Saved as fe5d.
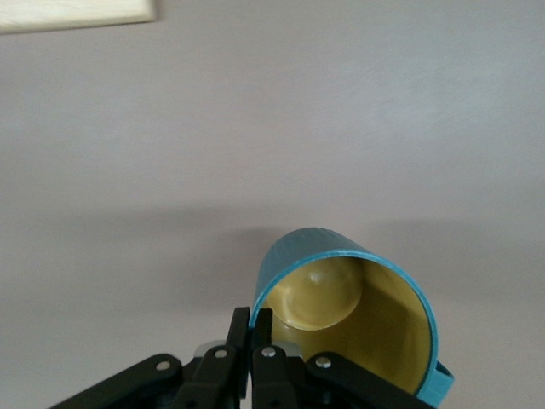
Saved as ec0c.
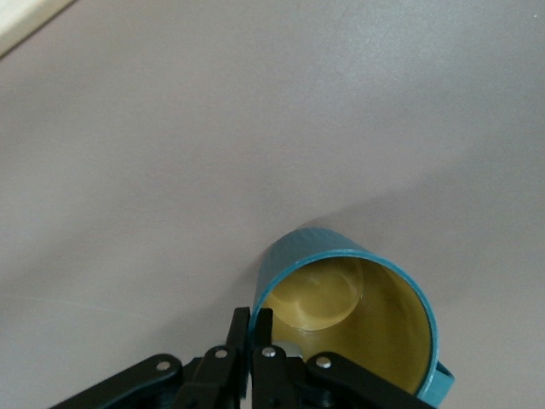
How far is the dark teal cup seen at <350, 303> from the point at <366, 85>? Roughly 15.1 centimetres.
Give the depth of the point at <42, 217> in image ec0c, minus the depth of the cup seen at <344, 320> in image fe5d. 3.8 centimetres.
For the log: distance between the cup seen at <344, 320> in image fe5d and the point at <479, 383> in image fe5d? Roughly 24.8 centimetres.
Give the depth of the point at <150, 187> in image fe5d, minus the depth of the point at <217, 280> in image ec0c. 9.0 centimetres.
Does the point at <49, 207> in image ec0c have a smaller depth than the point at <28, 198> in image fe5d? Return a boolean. True
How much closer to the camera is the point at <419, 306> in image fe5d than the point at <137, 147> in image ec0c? 9.3 centimetres.
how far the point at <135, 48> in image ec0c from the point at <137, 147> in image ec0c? Roughly 7.1 centimetres.
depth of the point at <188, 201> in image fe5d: Roughly 34.8 centimetres.
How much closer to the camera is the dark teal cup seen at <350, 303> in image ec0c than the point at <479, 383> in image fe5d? 13.1 centimetres.
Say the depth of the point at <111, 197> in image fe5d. Roughly 35.4 centimetres.
